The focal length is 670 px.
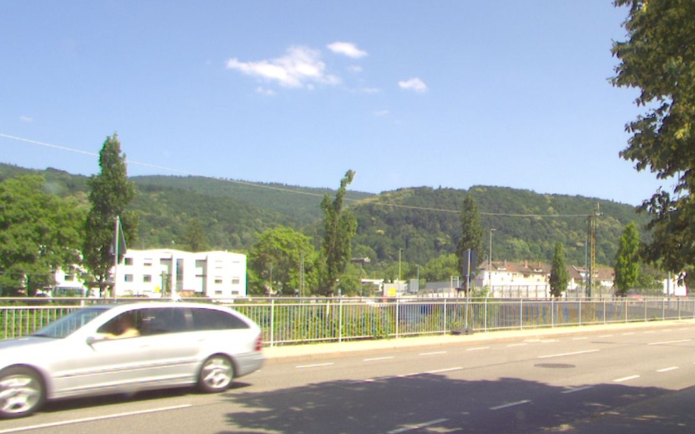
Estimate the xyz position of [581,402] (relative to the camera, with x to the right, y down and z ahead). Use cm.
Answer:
(338, 258, 914)

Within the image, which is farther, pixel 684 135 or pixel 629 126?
pixel 629 126

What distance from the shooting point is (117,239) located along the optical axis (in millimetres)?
15907

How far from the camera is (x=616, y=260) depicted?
36.4 meters

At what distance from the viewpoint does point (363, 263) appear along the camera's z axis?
1796 inches

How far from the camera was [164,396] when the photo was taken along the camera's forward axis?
1020 centimetres

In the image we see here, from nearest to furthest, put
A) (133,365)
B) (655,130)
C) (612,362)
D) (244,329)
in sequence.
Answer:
1. (655,130)
2. (133,365)
3. (244,329)
4. (612,362)

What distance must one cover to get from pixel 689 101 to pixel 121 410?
7.83 meters

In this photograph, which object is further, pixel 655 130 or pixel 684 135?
pixel 655 130

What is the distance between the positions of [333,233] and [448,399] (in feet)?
43.4

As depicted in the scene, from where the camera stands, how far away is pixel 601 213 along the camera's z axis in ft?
167

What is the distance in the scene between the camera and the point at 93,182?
18.0 meters

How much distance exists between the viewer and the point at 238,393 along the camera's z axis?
34.1 ft

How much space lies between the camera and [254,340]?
11.1 meters

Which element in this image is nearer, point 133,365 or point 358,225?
point 133,365

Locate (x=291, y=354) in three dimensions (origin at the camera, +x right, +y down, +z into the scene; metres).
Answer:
(-1.33, 3.26, 16.66)

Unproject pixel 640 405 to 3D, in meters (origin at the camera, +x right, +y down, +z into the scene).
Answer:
(3.79, 2.36, 8.07)

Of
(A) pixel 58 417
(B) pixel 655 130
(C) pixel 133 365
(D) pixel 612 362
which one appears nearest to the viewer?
(B) pixel 655 130

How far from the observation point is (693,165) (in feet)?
12.8

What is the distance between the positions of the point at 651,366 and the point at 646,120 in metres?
11.1

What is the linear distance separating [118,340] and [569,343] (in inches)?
590

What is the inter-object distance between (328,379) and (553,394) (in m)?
4.12

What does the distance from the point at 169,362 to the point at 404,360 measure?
6748 mm
